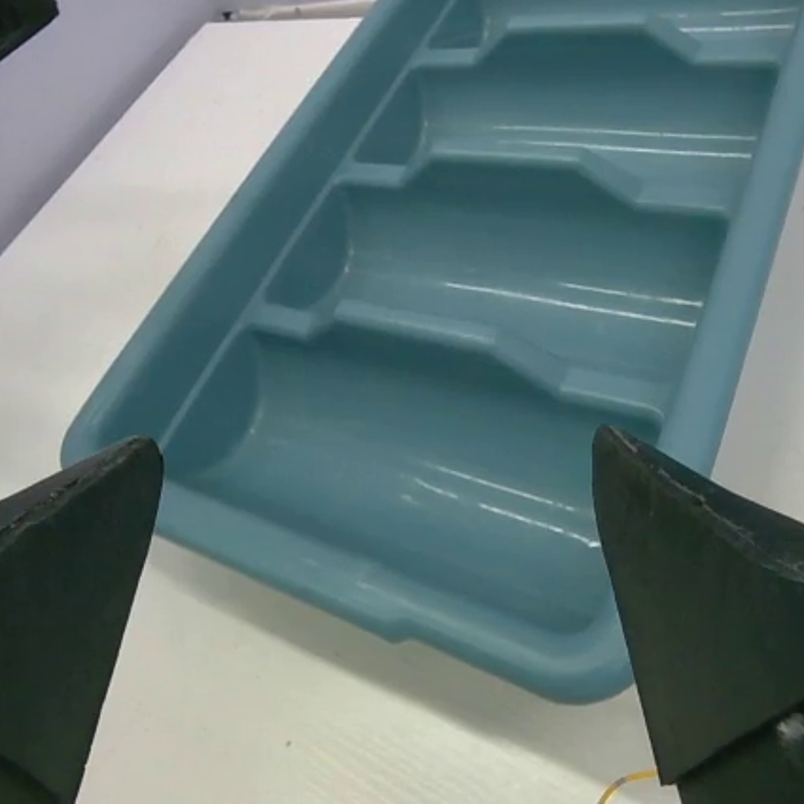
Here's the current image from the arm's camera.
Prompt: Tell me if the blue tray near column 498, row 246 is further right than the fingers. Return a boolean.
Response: True

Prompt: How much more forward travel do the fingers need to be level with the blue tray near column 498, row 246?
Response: ~0.266m.

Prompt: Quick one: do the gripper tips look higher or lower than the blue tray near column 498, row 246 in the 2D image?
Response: Lower.

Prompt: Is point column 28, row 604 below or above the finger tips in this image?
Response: Below.

